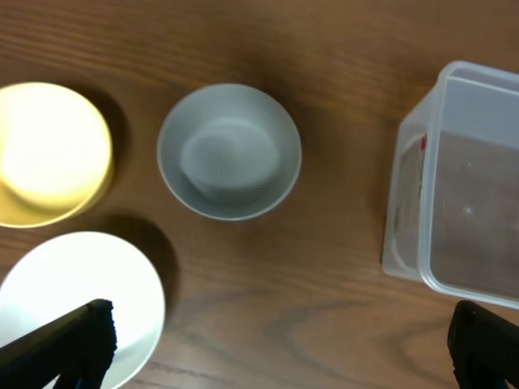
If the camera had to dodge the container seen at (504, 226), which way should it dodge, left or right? left
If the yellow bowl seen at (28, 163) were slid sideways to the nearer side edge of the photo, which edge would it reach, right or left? left
